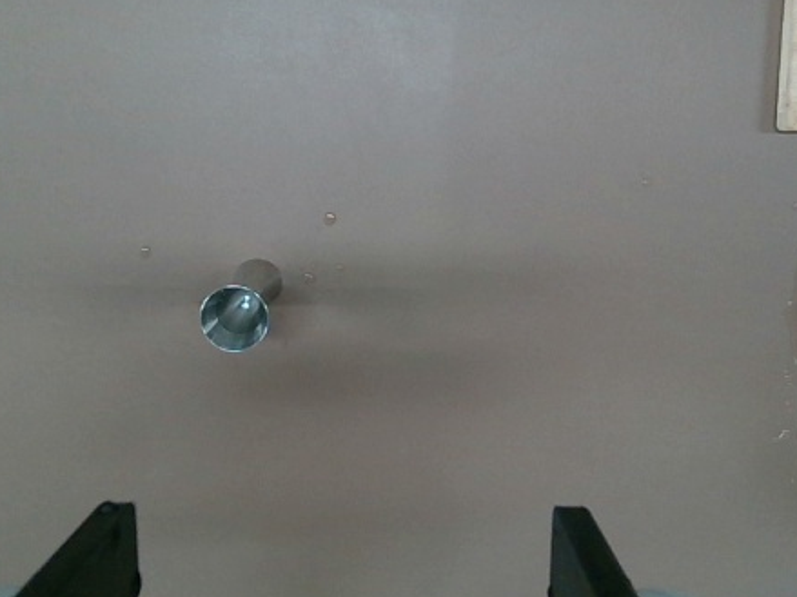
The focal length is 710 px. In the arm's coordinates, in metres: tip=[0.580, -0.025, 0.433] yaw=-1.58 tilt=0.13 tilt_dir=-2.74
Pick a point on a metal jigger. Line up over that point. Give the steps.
Metal jigger: at (235, 314)
Spot straight below the gripper: (353, 219)
Gap right in the image: about -0.088 m
Gap up in the image: about -0.055 m
Image right, in the arm's axes = (cos(yaw), sin(yaw)) = (cos(-1.58), sin(-1.58)) = (-0.009, -1.000)
Image up, in the arm's axes = (-sin(yaw), cos(yaw)) = (1.000, -0.009)
Move = gap right * image right + gap up * image up = -0.088 * (-0.009, -1.000) + (-0.055) * (1.000, -0.009) = (-0.054, 0.088) m
Target = tip + move = (0.580, -0.025) + (-0.054, 0.088) = (0.526, 0.063) m
Distance to move = sqrt((-0.054)^2 + 0.088^2) = 0.103 m
Lined up to begin with (within 0.02 m)? 0.103 >= 0.02, so no
